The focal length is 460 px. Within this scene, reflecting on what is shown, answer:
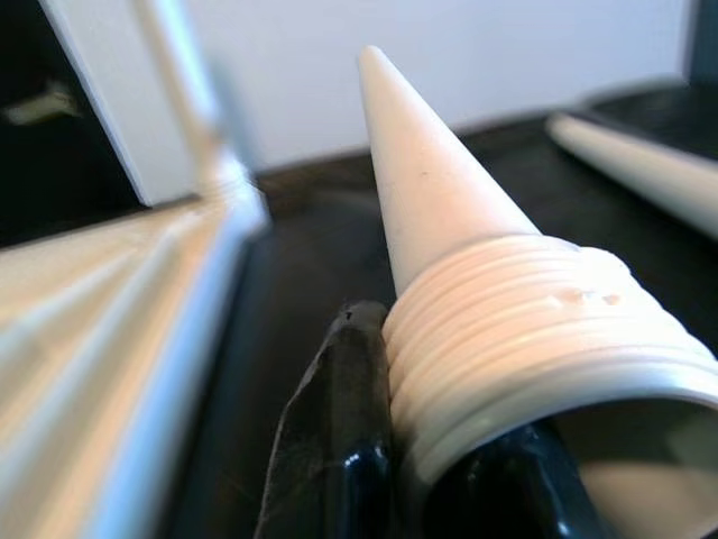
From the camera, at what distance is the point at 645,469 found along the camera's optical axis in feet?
0.228

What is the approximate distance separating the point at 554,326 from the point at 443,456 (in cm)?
2.2

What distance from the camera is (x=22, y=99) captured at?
717mm

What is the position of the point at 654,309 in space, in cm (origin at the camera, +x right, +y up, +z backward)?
(4.1, -0.6, -6.2)

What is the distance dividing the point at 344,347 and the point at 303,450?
0.054 feet

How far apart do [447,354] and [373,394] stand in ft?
0.038

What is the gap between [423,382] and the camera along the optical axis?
0.063 meters

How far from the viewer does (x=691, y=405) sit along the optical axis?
0.206ft

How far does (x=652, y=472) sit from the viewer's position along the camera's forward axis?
6.9cm

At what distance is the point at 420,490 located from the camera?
0.195 ft

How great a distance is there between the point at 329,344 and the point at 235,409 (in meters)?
0.130

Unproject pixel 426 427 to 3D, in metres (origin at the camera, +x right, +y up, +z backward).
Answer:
(0.009, -0.021, -0.059)

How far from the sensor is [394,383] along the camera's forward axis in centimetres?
6.7

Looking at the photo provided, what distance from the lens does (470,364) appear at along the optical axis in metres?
0.059

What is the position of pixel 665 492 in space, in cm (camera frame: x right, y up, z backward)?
(4.6, -3.4, -6.8)

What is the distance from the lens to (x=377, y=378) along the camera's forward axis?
0.064m
